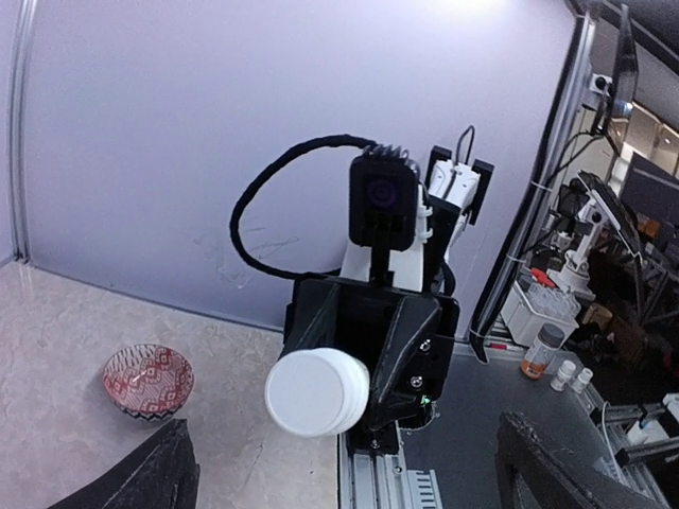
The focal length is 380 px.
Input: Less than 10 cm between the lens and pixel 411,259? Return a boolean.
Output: false
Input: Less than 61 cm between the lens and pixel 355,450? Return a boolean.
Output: true
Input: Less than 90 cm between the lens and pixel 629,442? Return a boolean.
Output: true
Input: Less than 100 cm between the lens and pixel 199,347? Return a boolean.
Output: true
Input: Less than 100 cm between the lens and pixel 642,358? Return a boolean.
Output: false
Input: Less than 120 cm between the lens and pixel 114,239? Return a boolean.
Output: true
